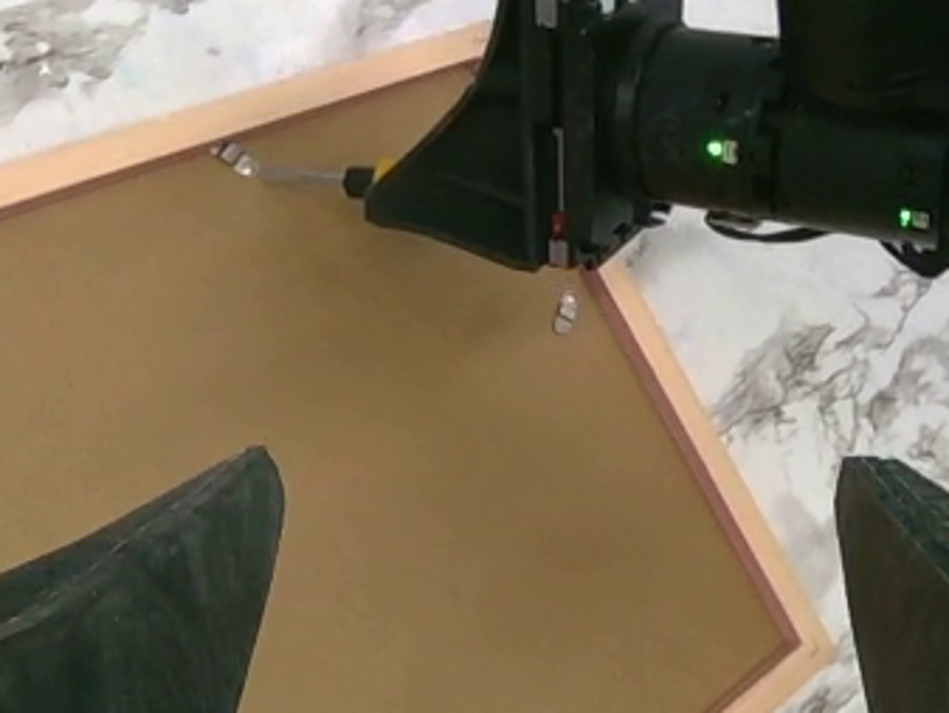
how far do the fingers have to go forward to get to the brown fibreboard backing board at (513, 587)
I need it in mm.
132 mm
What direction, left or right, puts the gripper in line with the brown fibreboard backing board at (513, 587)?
left
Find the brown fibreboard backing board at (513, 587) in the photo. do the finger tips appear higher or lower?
higher
